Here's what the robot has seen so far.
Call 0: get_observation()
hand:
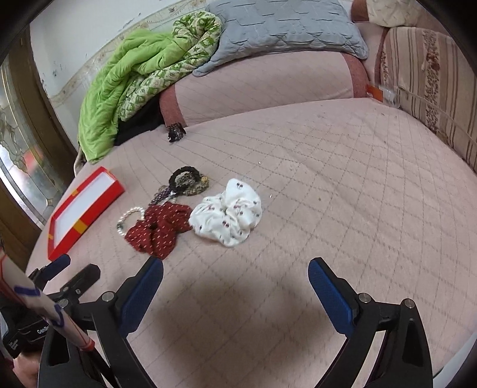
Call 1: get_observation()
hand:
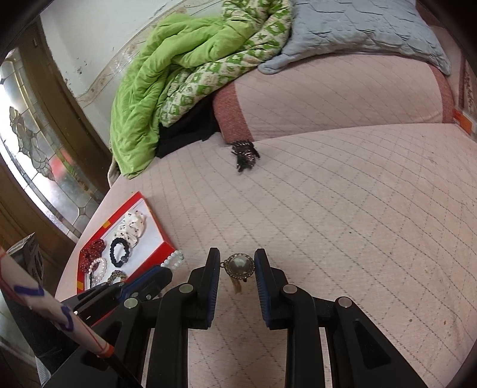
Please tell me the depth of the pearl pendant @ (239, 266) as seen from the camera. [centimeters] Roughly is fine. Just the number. 12
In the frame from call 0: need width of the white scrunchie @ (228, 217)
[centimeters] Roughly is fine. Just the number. 8
